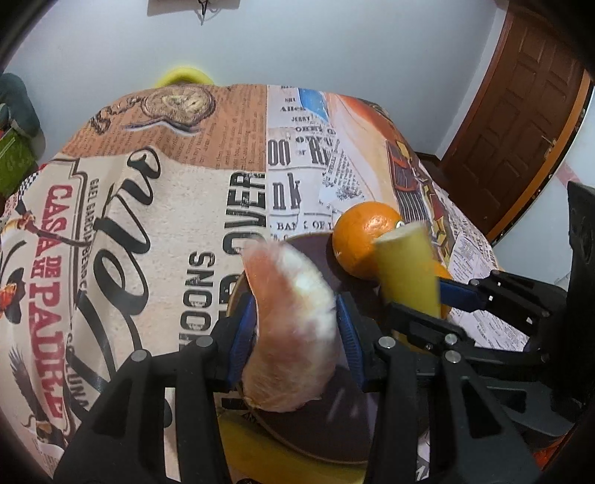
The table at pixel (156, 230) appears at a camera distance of 18.6 cm.
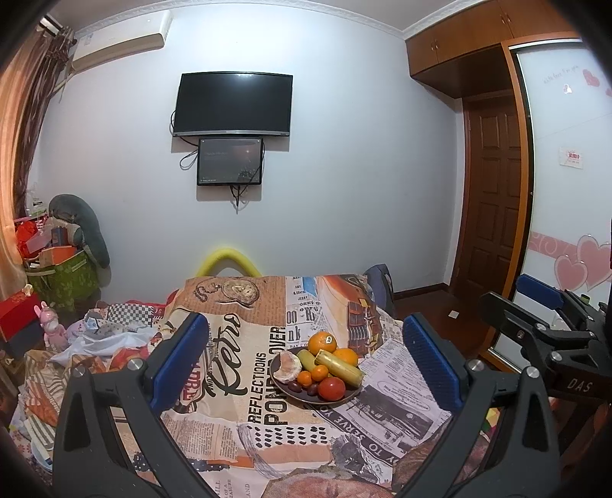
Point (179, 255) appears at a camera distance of 138.7 cm.
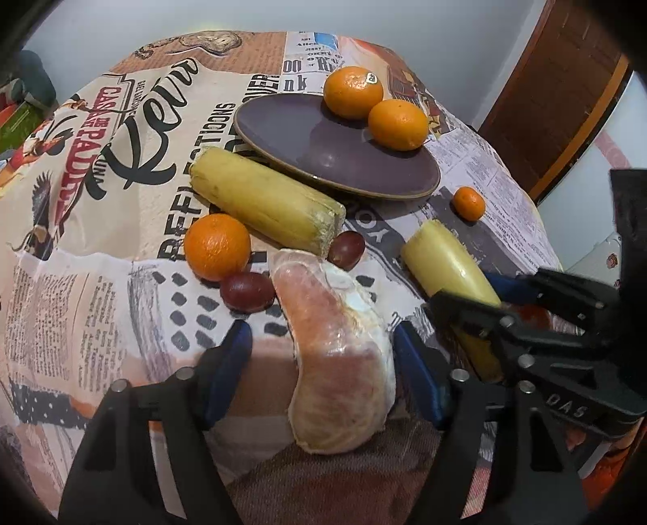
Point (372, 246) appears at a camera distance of 16.1 cm.
